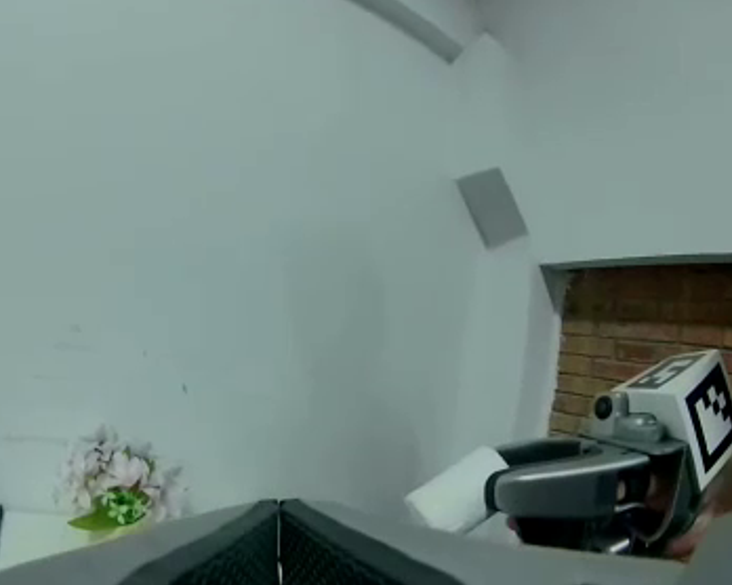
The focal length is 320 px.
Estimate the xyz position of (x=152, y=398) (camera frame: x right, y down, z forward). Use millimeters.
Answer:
(-364, 180, 443)

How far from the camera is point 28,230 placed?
13.27 inches

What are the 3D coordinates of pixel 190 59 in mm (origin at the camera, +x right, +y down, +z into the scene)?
(-321, -501, 531)

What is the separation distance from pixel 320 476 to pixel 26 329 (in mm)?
667

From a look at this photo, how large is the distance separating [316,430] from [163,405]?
13.02 inches

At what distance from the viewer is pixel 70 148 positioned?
0.387 m

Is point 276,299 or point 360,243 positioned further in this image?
point 360,243

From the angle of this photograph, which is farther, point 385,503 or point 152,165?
point 385,503

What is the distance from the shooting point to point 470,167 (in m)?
0.985

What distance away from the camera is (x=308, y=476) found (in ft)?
2.028

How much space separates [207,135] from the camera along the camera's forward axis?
0.546 metres

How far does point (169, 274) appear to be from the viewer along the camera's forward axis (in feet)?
1.592

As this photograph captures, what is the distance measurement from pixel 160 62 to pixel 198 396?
0.678 meters

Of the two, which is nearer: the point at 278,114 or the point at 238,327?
the point at 238,327

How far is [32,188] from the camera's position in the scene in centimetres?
34.4

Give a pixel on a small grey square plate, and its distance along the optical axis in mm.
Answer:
(491,203), 959 mm

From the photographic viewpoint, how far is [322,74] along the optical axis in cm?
73.0

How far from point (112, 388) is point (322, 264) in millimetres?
482
